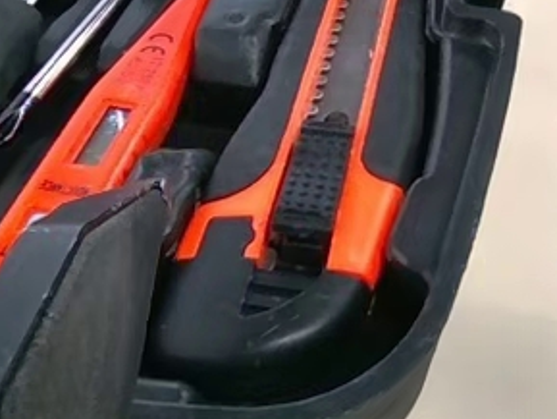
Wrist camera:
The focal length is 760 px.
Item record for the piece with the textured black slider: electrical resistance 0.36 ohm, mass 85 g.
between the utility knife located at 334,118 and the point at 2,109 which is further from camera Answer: The point at 2,109.
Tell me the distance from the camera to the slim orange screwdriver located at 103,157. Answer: ~15.6 cm.
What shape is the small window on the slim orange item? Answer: Rectangular
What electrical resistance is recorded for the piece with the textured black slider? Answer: 0.36 ohm
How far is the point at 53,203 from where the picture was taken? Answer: ~14.8 cm.
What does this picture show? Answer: A black molded case holds an orange-and-black utility knife and a slim orange tool with a small display, with part of a metal shaft at the upper left and a pale surface to the right.
